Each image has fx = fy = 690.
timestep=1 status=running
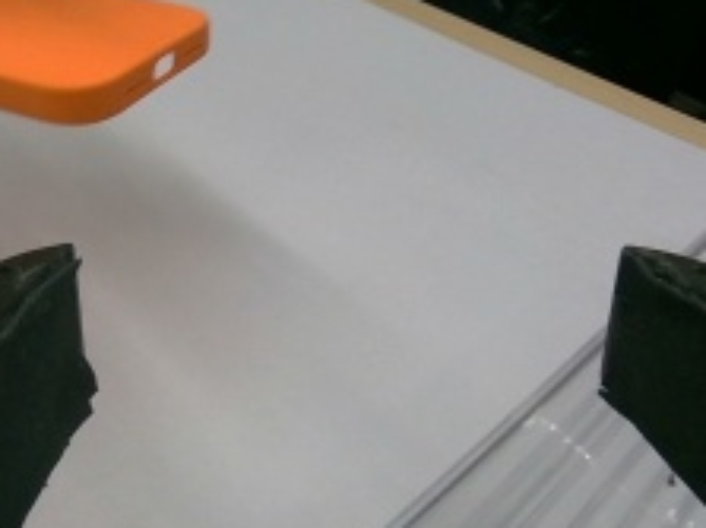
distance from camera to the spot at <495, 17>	178 centimeters
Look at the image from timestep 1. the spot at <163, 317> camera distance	26 centimeters
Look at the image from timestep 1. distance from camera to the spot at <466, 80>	46 centimeters
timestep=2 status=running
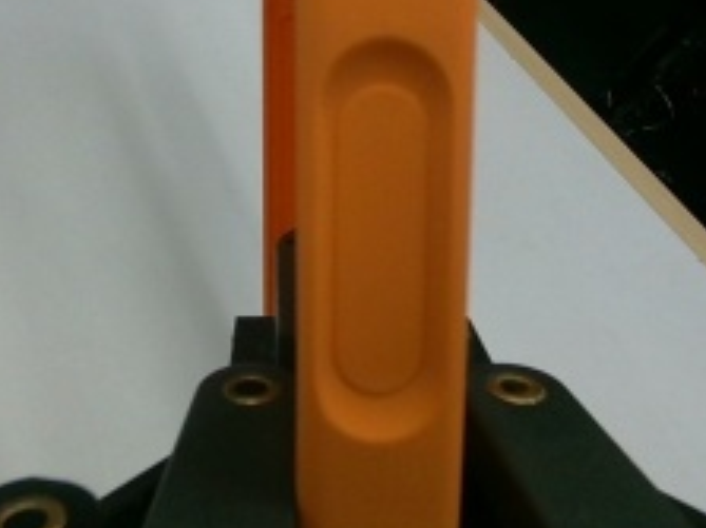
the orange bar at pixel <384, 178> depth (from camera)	5 centimeters
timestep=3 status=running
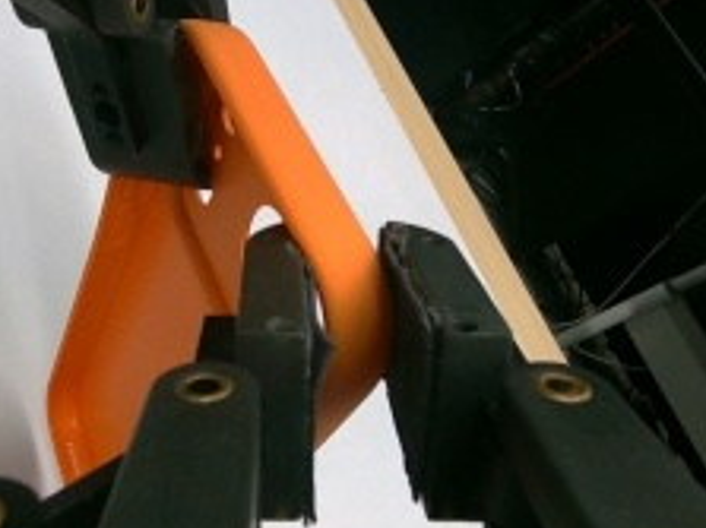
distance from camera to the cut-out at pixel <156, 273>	15 centimeters
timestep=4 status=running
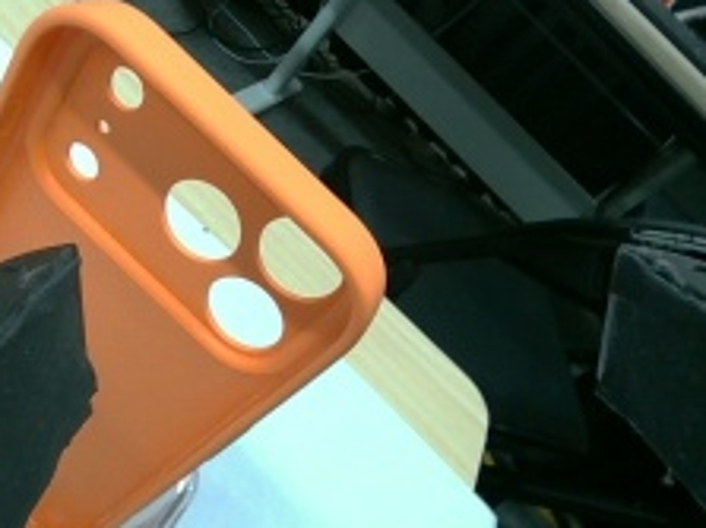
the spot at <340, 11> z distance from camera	152 centimeters
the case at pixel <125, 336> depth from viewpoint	14 centimeters
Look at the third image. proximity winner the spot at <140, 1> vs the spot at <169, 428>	the spot at <169, 428>
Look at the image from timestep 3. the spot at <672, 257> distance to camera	179 centimeters
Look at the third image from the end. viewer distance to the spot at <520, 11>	157 centimeters
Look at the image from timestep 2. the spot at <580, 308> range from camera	34 centimeters
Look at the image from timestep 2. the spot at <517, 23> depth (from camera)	158 centimeters
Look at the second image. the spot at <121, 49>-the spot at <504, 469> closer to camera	the spot at <504, 469>
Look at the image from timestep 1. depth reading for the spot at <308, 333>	26 centimeters
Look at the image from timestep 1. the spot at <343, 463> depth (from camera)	22 centimeters
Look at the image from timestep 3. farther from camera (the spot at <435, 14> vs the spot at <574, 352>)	the spot at <574, 352>
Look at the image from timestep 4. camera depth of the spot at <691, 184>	145 centimeters
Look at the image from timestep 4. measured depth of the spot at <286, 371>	13 centimeters
